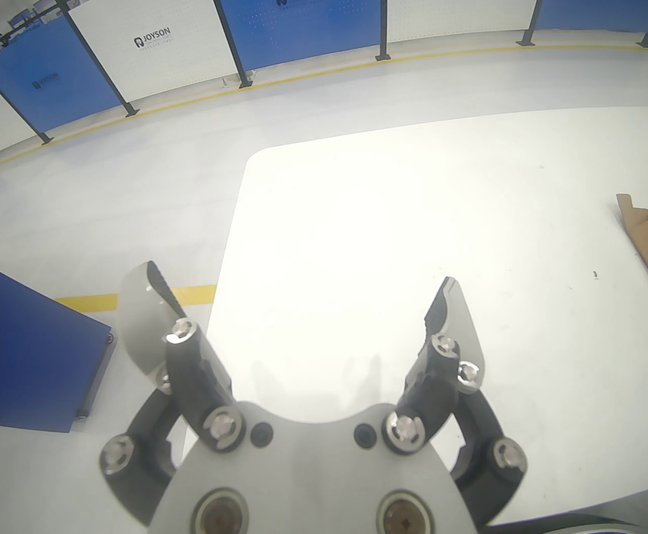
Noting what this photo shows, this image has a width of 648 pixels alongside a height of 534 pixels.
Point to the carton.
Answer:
[636, 217]

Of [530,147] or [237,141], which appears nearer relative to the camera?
[530,147]

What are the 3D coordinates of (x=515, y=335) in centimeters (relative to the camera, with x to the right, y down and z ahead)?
(20.1, 7.2, 25.5)

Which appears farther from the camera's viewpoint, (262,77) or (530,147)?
(262,77)

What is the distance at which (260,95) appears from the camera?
240.1cm

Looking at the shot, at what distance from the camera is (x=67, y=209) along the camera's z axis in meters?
1.84

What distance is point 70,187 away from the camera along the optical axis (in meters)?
2.03

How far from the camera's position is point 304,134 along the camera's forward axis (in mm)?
1850

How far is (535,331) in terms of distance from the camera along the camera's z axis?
25.4 centimetres

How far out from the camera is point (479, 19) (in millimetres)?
2181

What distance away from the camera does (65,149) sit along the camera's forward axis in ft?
8.46

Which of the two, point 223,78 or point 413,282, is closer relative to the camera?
point 413,282

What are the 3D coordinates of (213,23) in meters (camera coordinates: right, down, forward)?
(-1.088, -2.418, 2.218)

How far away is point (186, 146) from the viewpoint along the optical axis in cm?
205.0

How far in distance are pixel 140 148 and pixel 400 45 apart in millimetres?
2793

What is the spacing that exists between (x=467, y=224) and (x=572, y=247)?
0.421ft

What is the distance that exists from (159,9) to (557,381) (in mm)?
3711

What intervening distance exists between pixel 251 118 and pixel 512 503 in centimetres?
259.9
